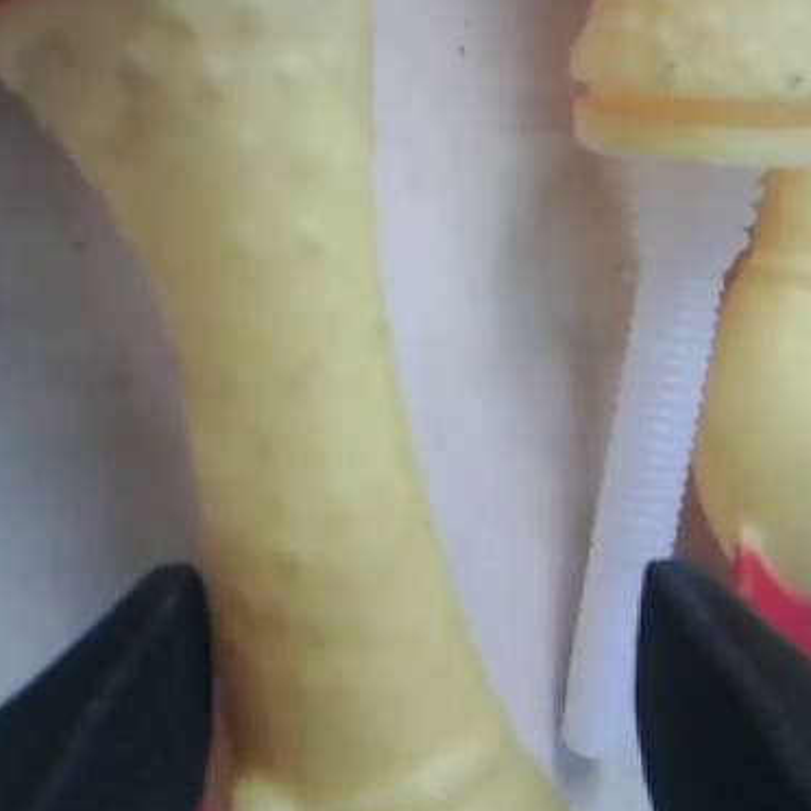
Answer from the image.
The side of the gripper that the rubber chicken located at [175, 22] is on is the left.
